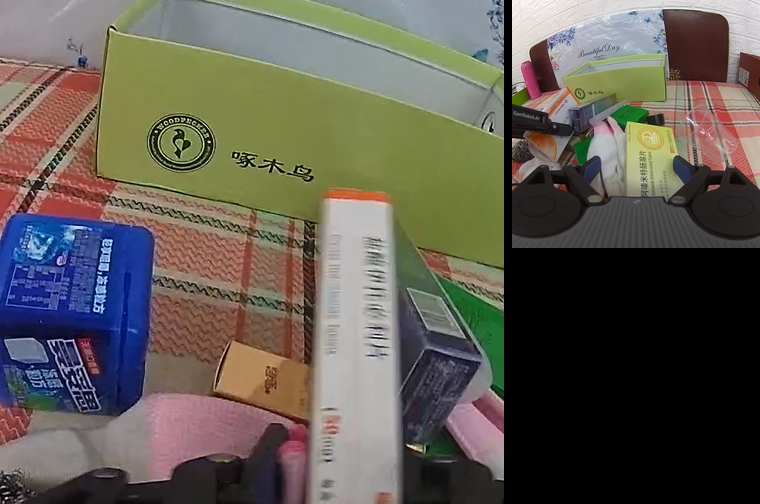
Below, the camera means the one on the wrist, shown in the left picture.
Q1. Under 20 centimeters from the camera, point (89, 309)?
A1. yes

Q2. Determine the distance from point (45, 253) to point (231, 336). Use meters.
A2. 0.095 meters

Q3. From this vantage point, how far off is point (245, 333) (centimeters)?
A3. 23.7 centimeters

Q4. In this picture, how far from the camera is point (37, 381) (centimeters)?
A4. 16.9 centimeters

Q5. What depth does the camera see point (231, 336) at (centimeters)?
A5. 23.4 centimeters

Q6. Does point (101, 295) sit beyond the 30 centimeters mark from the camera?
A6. no

